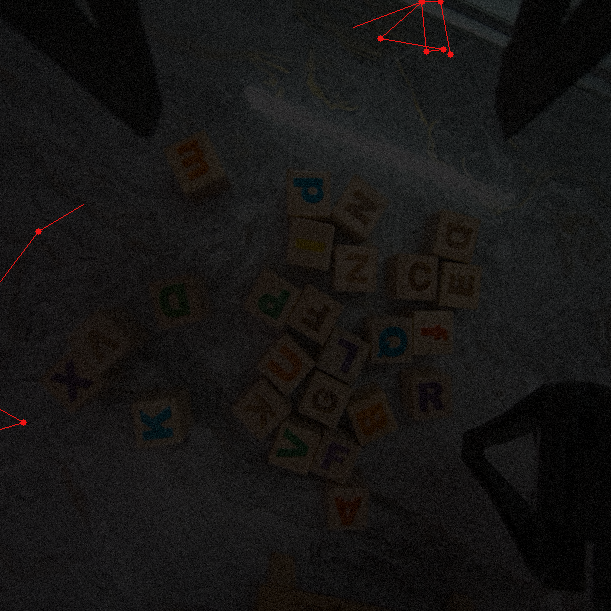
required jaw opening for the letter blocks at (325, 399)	32 mm
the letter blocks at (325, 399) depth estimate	240 mm
